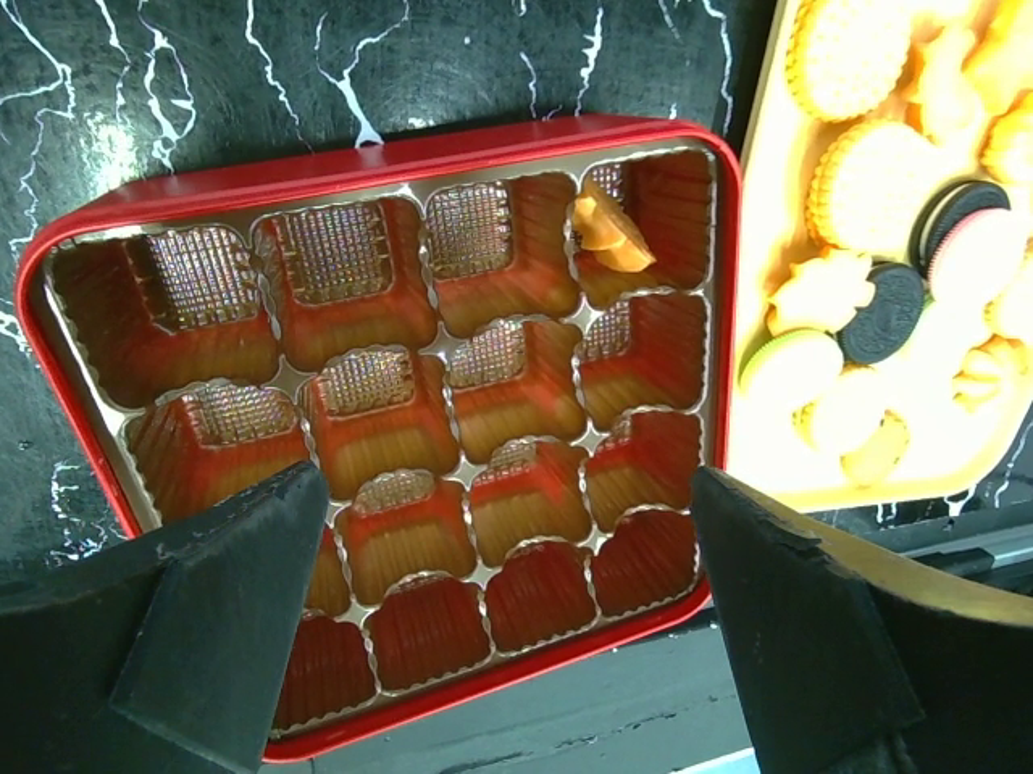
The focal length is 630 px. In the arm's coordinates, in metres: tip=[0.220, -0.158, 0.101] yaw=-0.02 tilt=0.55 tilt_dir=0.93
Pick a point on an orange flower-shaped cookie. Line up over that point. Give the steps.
Orange flower-shaped cookie: pixel (827, 289)
Going straight down, the gripper lands at: (457, 390)
Offset right in the image ≈ 0.157 m
Offset up in the image ≈ 0.015 m
Image right, in the arm's axes = (cos(yaw), sin(yaw)) = (cos(-0.02), sin(-0.02)) = (1.000, -0.020)
Image up, in the arm's axes = (-sin(yaw), cos(yaw)) = (0.020, 1.000)
Move = offset right × image right + offset up × image up = 0.157 × (1.000, -0.020) + 0.015 × (0.020, 1.000) = (0.157, 0.012) m
Goal = tip + move = (0.220, -0.158) + (0.157, 0.012) = (0.377, -0.146) m
Length of the move = √(0.157² + 0.012²) = 0.157 m
Already lined up (within 0.02 m)? 0.157 ≥ 0.02, so no
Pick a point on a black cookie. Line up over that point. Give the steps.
Black cookie: pixel (880, 329)
Going straight down, the gripper lands at: (457, 390)
Offset right in the image ≈ 0.199 m
Offset up in the image ≈ -0.008 m (measured in the arm's xy plane; from this camera angle, the point appears above the landing spot)
Image right, in the arm's axes = (cos(yaw), sin(yaw)) = (cos(-0.02), sin(-0.02)) = (1.000, -0.020)
Image up, in the arm's axes = (-sin(yaw), cos(yaw)) = (0.020, 1.000)
Move = offset right × image right + offset up × image up = 0.199 × (1.000, -0.020) + (-0.008) × (0.020, 1.000) = (0.199, -0.012) m
Goal = tip + move = (0.220, -0.158) + (0.199, -0.012) = (0.419, -0.170) m
Length of the move = √(0.199² + (-0.012)²) = 0.199 m
Already lined up (within 0.02 m)? 0.199 ≥ 0.02, so no
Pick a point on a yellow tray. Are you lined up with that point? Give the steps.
Yellow tray: pixel (956, 447)
Going straight down, the gripper lands at: (457, 390)
Offset right in the image ≈ 0.295 m
Offset up in the image ≈ -0.090 m
Image right, in the arm's axes = (cos(yaw), sin(yaw)) = (cos(-0.02), sin(-0.02)) = (1.000, -0.020)
Image up, in the arm's axes = (-sin(yaw), cos(yaw)) = (0.020, 1.000)
Move = offset right × image right + offset up × image up = 0.295 × (1.000, -0.020) + (-0.090) × (0.020, 1.000) = (0.293, -0.096) m
Goal = tip + move = (0.220, -0.158) + (0.293, -0.096) = (0.513, -0.254) m
Length of the move = √(0.293² + (-0.096)²) = 0.308 m
Lined up (within 0.02 m)? 0.308 ≥ 0.02, so no
